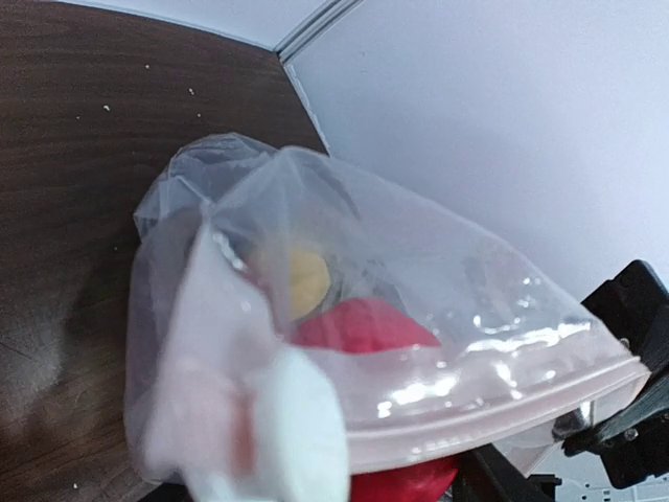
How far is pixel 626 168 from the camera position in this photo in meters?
0.362

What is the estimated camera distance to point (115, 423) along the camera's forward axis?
6.75 inches

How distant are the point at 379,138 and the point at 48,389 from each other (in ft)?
1.699

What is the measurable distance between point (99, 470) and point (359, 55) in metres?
0.613

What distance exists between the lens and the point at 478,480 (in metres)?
0.063

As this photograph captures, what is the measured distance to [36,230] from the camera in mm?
171

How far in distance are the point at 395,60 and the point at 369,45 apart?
0.182 feet

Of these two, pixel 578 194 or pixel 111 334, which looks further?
pixel 578 194

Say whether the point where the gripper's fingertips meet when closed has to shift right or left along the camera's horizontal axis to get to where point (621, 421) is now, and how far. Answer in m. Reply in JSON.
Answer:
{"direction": "right", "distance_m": 0.085}

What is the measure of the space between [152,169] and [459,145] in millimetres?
401

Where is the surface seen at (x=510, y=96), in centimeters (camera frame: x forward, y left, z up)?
(42.2, -23.7, 23.3)

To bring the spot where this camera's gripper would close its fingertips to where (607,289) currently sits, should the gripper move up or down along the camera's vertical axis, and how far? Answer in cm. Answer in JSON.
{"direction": "up", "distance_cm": 3.9}

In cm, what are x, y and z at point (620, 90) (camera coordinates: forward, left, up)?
(34.0, -38.1, 23.5)

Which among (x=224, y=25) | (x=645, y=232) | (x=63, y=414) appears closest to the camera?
(x=63, y=414)

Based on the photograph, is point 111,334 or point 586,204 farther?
point 586,204

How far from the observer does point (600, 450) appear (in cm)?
11.1

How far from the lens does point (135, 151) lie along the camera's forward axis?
0.839 feet

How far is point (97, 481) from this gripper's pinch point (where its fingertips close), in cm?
17.4

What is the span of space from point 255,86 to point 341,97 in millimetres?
163

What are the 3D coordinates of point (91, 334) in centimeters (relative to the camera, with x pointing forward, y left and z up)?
(18.2, 16.1, -4.6)

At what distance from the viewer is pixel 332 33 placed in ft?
1.720

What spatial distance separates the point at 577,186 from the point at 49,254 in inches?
22.47

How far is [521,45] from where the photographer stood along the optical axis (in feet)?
1.298

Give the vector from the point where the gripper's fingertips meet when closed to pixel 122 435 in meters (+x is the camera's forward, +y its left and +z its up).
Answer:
(0.078, 0.138, -0.055)

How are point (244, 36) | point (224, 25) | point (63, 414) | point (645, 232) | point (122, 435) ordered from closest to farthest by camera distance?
1. point (63, 414)
2. point (122, 435)
3. point (645, 232)
4. point (224, 25)
5. point (244, 36)

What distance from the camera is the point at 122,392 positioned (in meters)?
0.184
